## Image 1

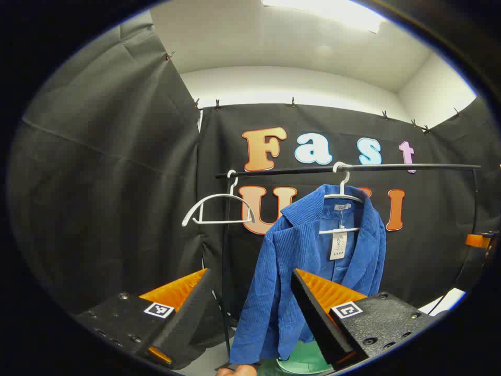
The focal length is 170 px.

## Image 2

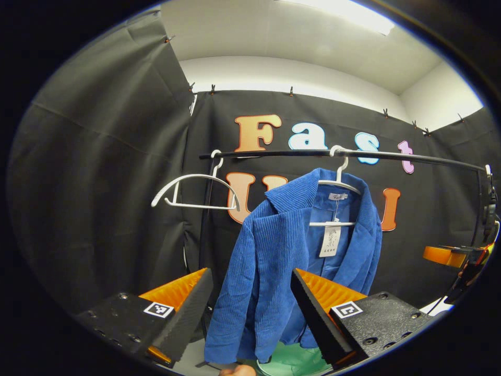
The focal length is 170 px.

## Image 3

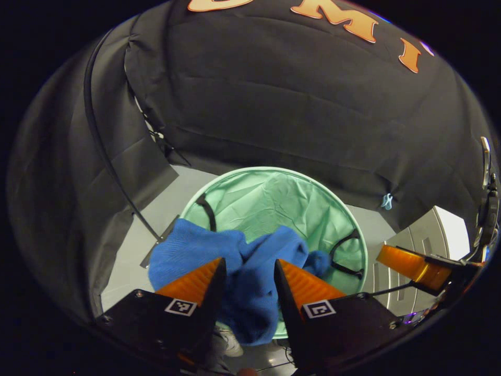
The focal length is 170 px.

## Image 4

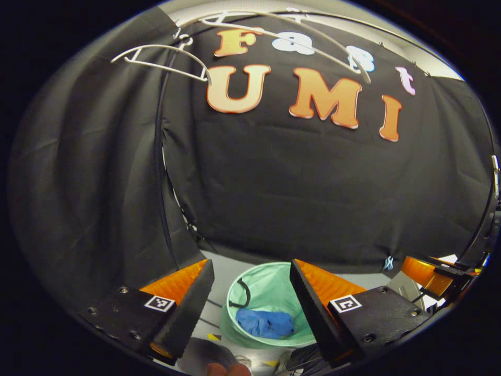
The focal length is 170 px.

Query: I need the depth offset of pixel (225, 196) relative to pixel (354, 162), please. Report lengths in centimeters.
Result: 24.2 cm
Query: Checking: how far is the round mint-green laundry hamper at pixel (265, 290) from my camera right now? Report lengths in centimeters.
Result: 57.7 cm
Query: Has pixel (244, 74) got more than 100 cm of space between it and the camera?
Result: no
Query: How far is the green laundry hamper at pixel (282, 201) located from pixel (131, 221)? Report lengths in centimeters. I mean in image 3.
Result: 75.3 cm
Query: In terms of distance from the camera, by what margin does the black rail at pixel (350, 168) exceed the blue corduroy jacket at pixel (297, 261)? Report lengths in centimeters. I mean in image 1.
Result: 9.9 cm
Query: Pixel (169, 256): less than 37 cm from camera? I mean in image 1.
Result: no
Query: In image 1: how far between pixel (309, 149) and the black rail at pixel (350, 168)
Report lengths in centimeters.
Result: 66.5 cm
